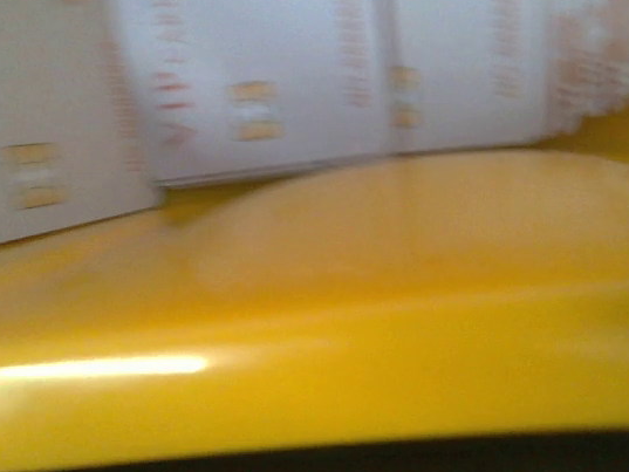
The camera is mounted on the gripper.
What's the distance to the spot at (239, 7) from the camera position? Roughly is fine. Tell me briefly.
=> 89 mm, roughly.
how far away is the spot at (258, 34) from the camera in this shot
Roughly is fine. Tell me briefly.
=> Roughly 90 mm.
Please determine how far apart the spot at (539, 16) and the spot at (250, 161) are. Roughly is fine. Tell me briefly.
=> Somewhere around 61 mm.
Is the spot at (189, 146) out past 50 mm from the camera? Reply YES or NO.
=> YES.
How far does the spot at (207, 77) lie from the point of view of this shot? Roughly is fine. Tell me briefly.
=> The camera is 93 mm from the spot at (207, 77).
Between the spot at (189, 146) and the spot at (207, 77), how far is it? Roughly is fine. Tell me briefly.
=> It comes to 15 mm.
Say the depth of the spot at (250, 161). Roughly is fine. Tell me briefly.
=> 96 mm.
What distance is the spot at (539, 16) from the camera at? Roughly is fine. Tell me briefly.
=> Somewhere near 83 mm.
